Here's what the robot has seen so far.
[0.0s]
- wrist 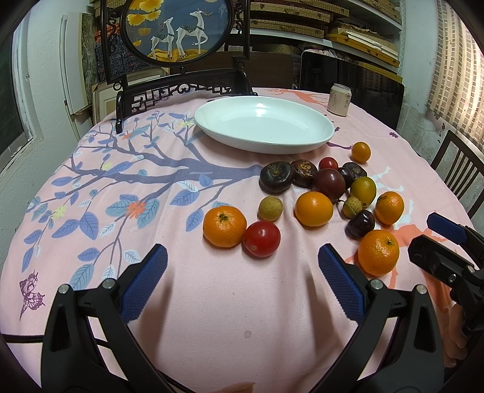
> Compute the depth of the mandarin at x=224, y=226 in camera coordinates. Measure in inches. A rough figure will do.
6 inches
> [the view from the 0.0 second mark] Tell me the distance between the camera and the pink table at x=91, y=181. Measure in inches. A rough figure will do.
9 inches
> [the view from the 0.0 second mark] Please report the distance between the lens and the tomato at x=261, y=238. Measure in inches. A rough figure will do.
6 inches
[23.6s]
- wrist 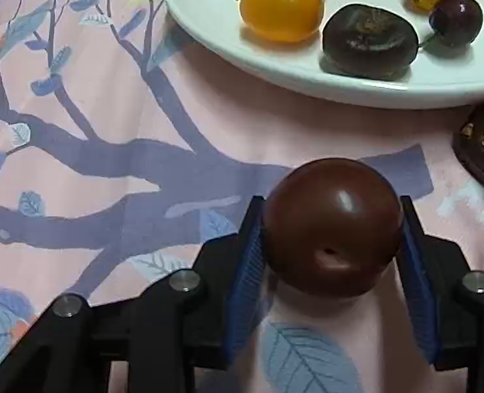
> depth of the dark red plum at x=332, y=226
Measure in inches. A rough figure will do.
4 inches
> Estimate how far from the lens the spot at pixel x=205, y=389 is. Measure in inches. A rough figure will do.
5 inches
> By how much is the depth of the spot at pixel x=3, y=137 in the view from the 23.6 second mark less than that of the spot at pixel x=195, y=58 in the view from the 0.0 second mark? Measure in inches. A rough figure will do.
8 inches
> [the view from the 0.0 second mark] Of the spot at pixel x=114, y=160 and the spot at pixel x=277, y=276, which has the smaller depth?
the spot at pixel x=277, y=276
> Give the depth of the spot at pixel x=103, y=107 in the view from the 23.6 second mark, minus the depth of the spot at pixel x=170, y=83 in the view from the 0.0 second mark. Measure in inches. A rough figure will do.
-8 inches
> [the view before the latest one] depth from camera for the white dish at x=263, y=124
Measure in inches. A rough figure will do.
14 inches
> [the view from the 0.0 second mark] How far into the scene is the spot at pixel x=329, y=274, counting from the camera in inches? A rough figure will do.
4 inches
